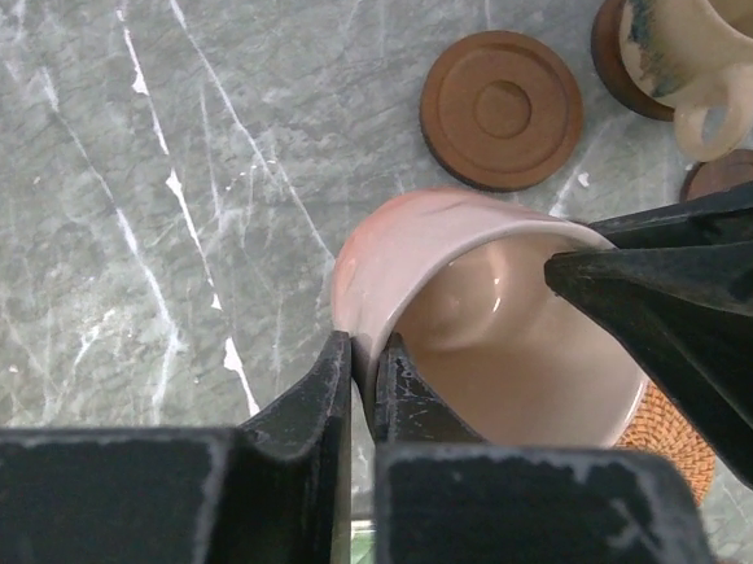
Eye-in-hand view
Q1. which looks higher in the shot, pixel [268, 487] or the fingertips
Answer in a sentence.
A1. The fingertips are higher in the shot.

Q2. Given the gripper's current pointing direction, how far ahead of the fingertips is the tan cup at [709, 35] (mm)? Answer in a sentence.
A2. The forward distance from the fingertips along the approach axis to the tan cup at [709, 35] is 190 mm.

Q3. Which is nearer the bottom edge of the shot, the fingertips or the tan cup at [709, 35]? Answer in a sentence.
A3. The fingertips are nearer the bottom of the shot than the tan cup at [709, 35].

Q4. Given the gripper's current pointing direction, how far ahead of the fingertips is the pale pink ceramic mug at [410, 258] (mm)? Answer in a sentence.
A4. The forward distance from the fingertips along the approach axis to the pale pink ceramic mug at [410, 258] is 10 mm.

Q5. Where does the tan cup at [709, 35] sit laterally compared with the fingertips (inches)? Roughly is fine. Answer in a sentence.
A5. The off-center distance of the tan cup at [709, 35] from the gripper centerline is 6 in right.

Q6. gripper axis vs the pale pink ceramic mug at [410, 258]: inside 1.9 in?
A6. Yes

